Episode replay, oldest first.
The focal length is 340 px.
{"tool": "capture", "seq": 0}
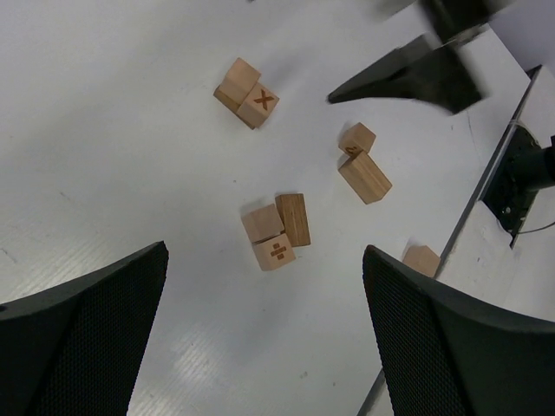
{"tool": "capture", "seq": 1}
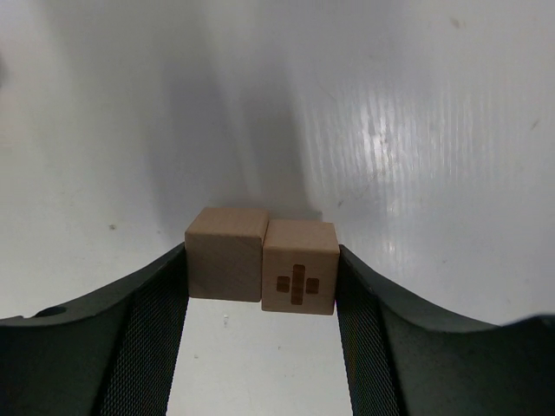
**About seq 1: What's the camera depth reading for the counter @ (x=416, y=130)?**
15.2 cm.

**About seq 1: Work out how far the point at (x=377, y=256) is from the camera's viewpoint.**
17.4 cm.

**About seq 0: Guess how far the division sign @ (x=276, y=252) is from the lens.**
34.8 cm.

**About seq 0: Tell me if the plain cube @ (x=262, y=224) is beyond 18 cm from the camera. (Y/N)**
Y.

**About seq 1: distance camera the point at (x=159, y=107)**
14.8 cm.

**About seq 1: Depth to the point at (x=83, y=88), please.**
14.5 cm.

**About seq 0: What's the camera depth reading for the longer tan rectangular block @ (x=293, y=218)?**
38.0 cm.

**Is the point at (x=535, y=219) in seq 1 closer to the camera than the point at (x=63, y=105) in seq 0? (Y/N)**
Y.

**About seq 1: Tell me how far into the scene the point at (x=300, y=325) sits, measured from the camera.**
18.8 cm.

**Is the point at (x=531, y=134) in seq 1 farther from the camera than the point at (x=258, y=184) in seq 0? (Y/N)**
N.

